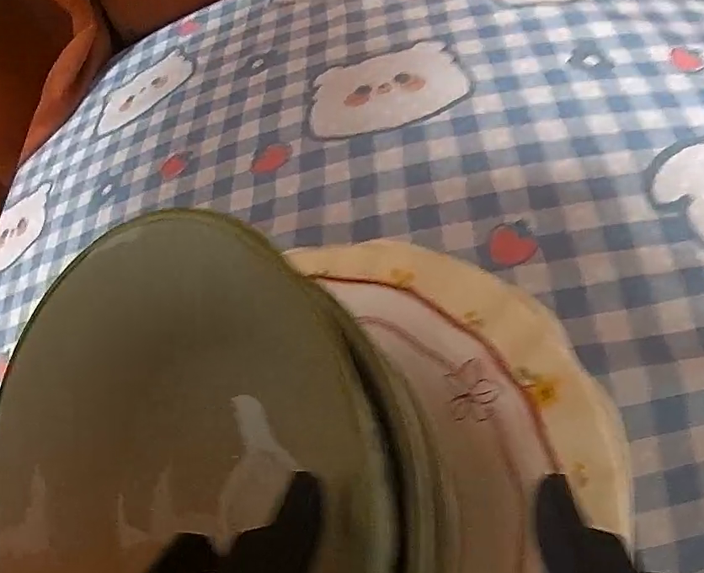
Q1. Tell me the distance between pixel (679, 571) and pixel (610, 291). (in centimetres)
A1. 12.0 centimetres

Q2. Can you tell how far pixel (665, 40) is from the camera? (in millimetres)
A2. 260 millimetres

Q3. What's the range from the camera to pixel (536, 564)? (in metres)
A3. 0.125 metres

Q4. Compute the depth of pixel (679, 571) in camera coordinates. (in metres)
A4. 0.143 metres

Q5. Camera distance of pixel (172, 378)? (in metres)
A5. 0.130 metres

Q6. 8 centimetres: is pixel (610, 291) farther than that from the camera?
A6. yes

